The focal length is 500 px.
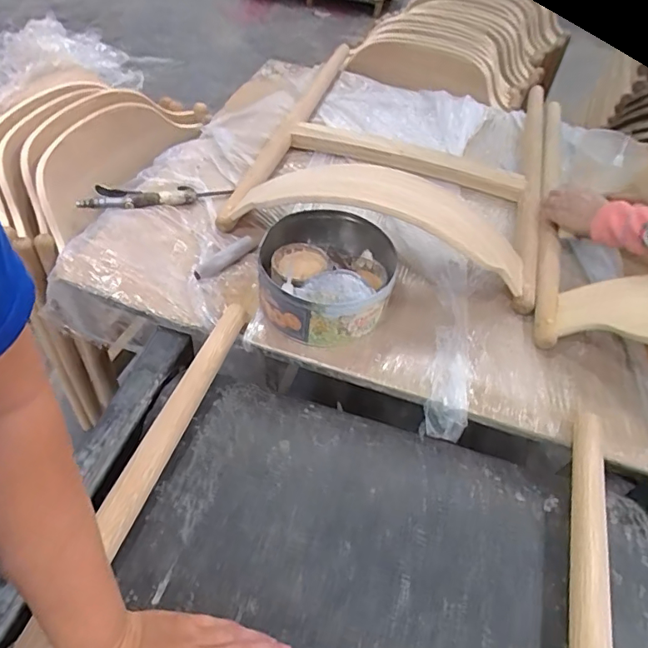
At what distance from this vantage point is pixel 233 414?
0.632m

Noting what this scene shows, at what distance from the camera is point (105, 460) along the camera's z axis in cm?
59.1

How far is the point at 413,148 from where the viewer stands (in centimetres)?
94.7

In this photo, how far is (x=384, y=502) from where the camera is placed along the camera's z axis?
1.859 ft

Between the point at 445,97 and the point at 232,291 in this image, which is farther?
the point at 445,97

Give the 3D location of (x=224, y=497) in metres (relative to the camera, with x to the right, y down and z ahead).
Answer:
(-0.113, 0.197, 0.562)

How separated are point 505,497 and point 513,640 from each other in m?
0.146

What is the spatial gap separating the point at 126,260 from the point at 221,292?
164 millimetres

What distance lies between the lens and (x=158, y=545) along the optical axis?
0.515 m

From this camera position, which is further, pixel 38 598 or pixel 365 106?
pixel 365 106

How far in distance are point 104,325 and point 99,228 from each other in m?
0.161

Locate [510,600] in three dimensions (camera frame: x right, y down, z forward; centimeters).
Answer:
(19.2, 28.5, 51.0)

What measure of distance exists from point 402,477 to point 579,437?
21.7 centimetres

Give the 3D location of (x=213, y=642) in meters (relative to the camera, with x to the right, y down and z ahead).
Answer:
(-0.094, 0.272, 0.422)

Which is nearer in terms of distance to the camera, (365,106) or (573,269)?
(573,269)

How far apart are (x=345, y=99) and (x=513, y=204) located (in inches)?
20.68

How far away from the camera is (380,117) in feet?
3.748

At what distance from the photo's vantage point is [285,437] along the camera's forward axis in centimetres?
61.1

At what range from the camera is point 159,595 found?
1.614ft

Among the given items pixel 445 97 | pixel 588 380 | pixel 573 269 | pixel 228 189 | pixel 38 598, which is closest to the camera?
pixel 38 598

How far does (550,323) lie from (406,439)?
26.5 cm

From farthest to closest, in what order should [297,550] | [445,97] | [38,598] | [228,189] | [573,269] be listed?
1. [445,97]
2. [228,189]
3. [573,269]
4. [297,550]
5. [38,598]

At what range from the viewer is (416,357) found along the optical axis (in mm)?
675
